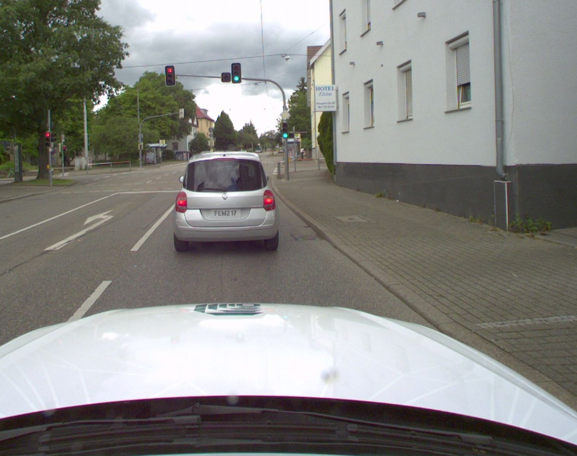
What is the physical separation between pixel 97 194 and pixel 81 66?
14433 mm

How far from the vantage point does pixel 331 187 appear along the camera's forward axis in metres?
15.8

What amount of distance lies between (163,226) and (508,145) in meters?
6.47

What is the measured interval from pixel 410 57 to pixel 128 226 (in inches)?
302

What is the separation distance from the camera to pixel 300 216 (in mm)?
9684

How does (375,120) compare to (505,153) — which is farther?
(375,120)

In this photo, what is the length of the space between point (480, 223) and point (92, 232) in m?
7.31

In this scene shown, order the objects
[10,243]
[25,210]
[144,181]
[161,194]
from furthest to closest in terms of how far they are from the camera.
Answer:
1. [144,181]
2. [161,194]
3. [25,210]
4. [10,243]

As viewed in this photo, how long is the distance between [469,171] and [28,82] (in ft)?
65.5

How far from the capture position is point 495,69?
700 centimetres

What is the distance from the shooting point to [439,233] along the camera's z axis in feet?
23.9

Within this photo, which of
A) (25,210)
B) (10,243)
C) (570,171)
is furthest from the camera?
(25,210)

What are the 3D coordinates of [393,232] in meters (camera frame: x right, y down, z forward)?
(1.72, 0.03, 7.47)

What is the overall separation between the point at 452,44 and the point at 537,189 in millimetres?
3255

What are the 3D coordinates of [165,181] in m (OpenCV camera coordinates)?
(-6.97, -2.49, 21.96)

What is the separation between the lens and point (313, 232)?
8042 mm

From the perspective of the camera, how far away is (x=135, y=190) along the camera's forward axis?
671 inches

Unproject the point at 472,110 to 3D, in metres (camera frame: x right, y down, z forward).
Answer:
(3.34, -2.18, 7.91)

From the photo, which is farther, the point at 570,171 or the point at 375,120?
the point at 375,120

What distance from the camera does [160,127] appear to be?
5755 centimetres

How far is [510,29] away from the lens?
676cm

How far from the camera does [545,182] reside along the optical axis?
23.7 ft

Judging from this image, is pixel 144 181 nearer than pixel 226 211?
No
